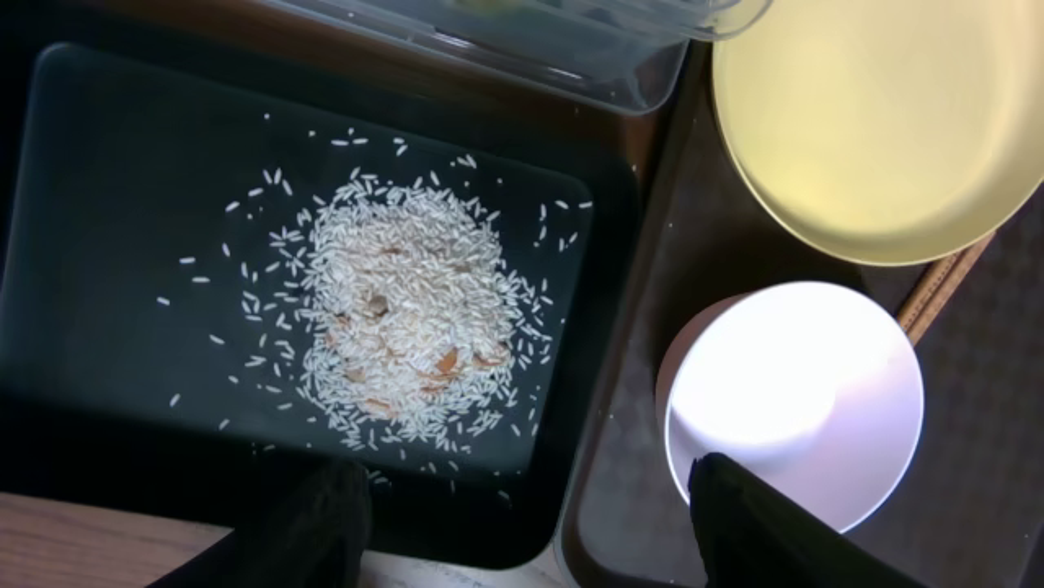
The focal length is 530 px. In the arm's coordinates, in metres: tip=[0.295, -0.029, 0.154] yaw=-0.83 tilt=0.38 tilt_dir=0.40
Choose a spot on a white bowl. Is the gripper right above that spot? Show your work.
White bowl: pixel (791, 391)
Spot straight below the gripper: (480, 333)
Gap right in the picture ≈ 0.162 m
Gap up in the picture ≈ -0.033 m
Picture right, in the arm's axes = (cos(yaw), sin(yaw)) = (cos(-0.83), sin(-0.83)) = (0.675, -0.738)
Picture up, in the arm's axes = (-sin(yaw), cos(yaw)) = (0.738, 0.675)
Move = gap right * picture right + gap up * picture up = 0.162 * (0.675, -0.738) + (-0.033) * (0.738, 0.675) = (0.085, -0.142) m
New position = tip + move = (0.295, -0.029) + (0.085, -0.142) = (0.380, -0.171) m
Distance to move = sqrt(0.085^2 + (-0.142)^2) = 0.165 m
Lined up (within 0.02 m)? 0.165 >= 0.02, so no
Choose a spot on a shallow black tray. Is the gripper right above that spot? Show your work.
Shallow black tray: pixel (92, 451)
Spot straight below the gripper: (480, 333)
Gap right in the picture ≈ -0.176 m
Gap up in the picture ≈ -0.053 m
Picture right, in the arm's axes = (cos(yaw), sin(yaw)) = (cos(-0.83), sin(-0.83)) = (0.675, -0.738)
Picture up, in the arm's axes = (-sin(yaw), cos(yaw)) = (0.738, 0.675)
Move = gap right * picture right + gap up * picture up = -0.176 * (0.675, -0.738) + (-0.053) * (0.738, 0.675) = (-0.158, 0.094) m
New position = tip + move = (0.295, -0.029) + (-0.158, 0.094) = (0.137, 0.065) m
Distance to move = sqrt((-0.158)^2 + 0.094^2) = 0.184 m
Lined up (within 0.02 m)? 0.184 >= 0.02, so no
